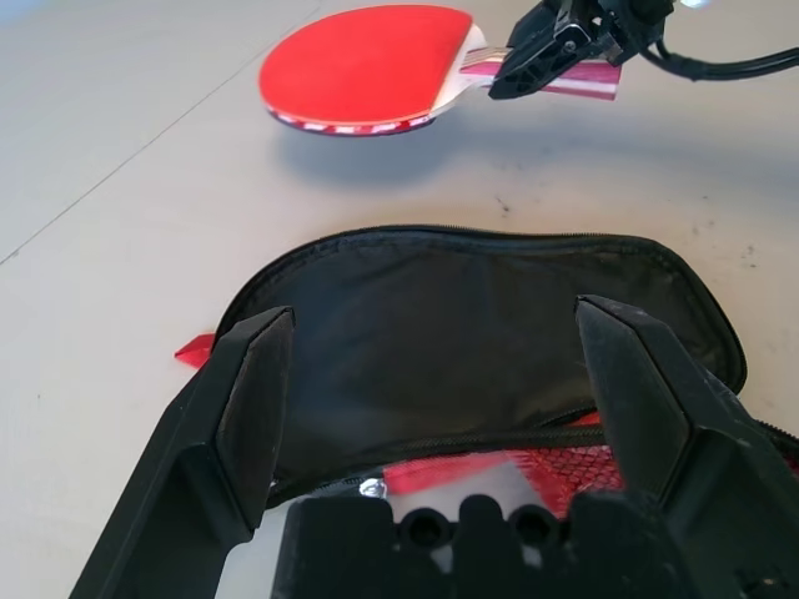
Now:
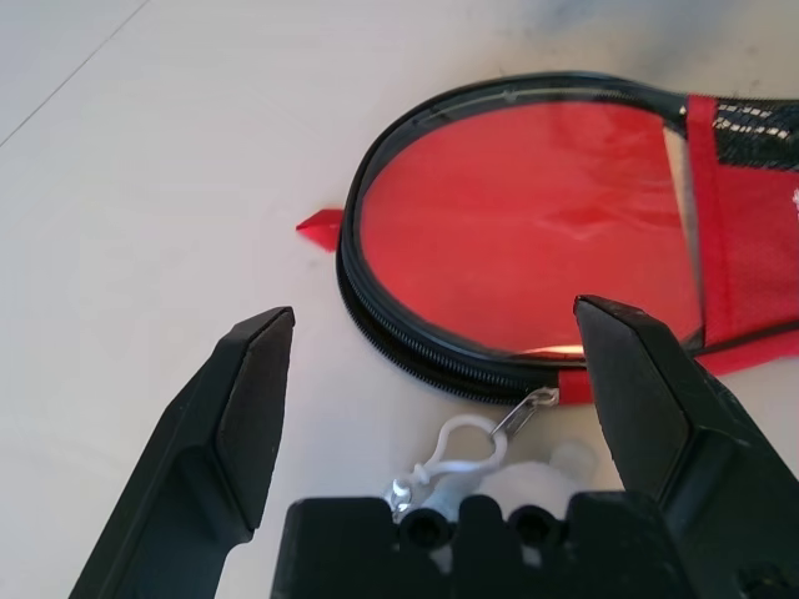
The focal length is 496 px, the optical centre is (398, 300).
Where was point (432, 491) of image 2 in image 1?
hidden
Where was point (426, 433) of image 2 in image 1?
hidden
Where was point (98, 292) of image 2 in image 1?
[108, 380]
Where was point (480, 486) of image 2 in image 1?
hidden
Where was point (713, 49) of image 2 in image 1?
[659, 190]
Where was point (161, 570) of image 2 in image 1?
on the gripper
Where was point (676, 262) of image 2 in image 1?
hidden
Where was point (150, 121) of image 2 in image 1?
[168, 223]
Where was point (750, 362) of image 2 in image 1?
hidden
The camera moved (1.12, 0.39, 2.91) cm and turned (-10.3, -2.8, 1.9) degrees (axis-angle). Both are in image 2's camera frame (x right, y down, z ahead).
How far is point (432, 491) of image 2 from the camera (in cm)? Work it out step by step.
In image 1: hidden, so can't triangulate
Depth ≈ 18.8 cm
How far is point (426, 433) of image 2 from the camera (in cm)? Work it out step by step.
In image 1: hidden, so can't triangulate
Depth ≈ 20.2 cm
